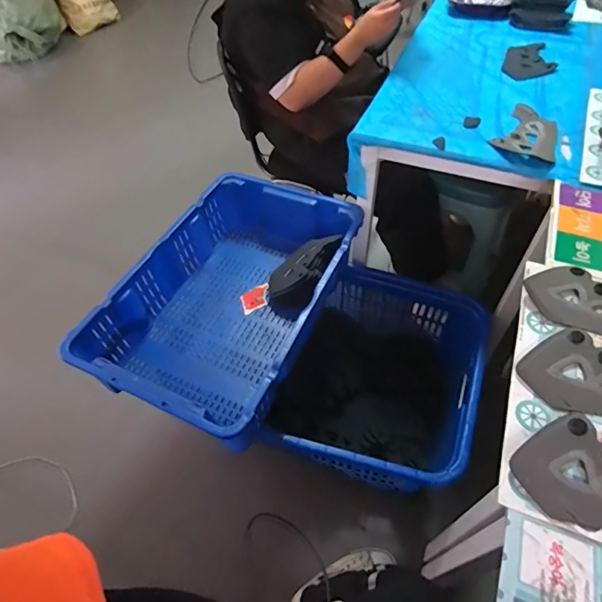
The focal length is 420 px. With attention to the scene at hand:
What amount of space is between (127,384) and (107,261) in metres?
1.122

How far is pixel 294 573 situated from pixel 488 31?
5.299 ft

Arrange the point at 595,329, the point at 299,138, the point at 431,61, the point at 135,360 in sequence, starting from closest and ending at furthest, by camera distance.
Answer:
the point at 595,329 → the point at 135,360 → the point at 431,61 → the point at 299,138

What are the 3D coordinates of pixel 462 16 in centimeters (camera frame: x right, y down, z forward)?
(51.6, -91.0, 135.5)

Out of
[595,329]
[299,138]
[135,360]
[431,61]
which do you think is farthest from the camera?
[299,138]

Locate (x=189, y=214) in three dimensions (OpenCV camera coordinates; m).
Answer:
(-0.288, -0.223, 1.096)

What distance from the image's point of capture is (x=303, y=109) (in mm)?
1207

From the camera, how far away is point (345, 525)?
44.78 inches

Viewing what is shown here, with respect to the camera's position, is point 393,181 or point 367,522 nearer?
point 367,522

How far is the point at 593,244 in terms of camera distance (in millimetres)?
698

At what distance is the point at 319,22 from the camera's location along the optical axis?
1107 millimetres

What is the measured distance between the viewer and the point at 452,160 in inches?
35.37

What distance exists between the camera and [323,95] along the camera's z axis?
119.4 centimetres

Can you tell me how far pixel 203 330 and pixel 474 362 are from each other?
26.23 inches

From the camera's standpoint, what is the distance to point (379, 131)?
3.122ft

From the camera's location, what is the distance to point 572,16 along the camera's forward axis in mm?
1273

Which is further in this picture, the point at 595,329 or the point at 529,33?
the point at 529,33

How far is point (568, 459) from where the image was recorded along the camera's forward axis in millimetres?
483

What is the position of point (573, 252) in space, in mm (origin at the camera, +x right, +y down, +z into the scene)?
(444, -78, 691)

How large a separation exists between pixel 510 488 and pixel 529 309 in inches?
10.53

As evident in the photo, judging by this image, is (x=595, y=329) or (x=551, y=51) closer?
(x=595, y=329)

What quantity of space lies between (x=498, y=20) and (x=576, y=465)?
53.84 inches

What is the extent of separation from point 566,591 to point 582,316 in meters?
0.357
